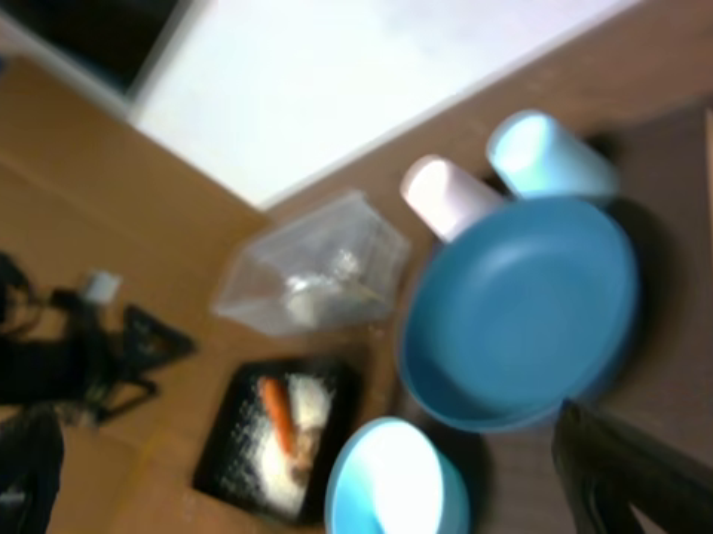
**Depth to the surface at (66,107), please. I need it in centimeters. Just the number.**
96.9

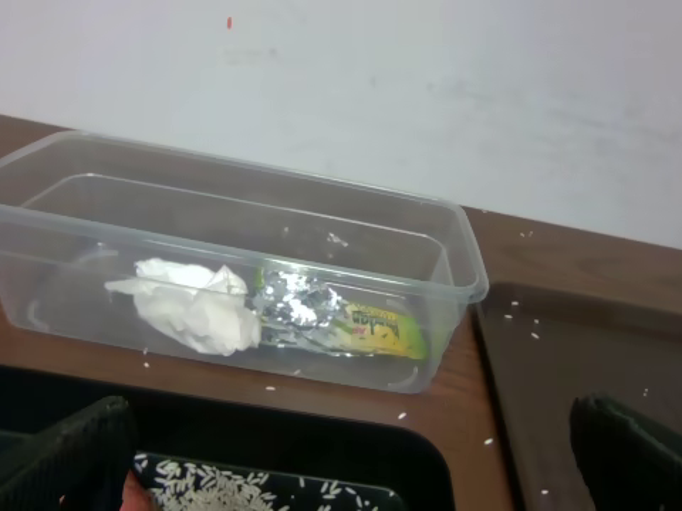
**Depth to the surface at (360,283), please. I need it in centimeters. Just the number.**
26.1

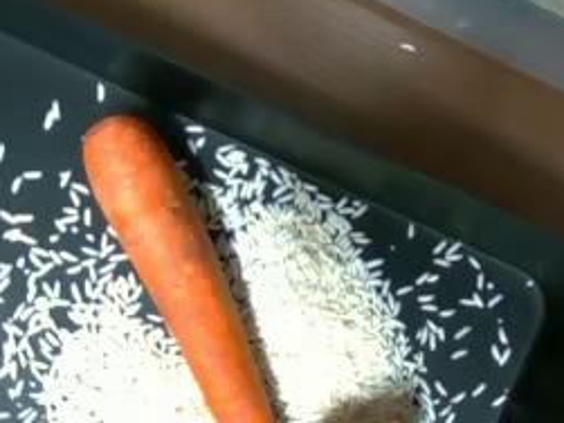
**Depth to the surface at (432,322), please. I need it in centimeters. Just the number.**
26.8

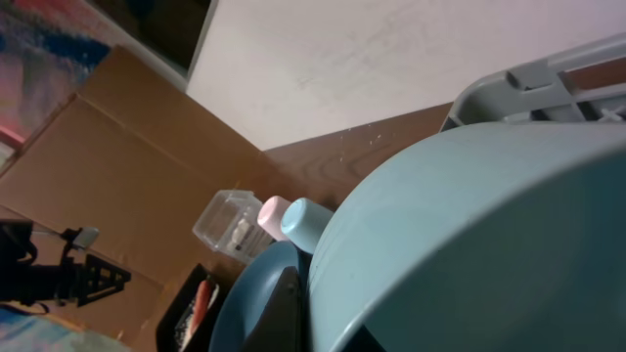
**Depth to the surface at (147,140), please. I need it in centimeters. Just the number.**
111.6

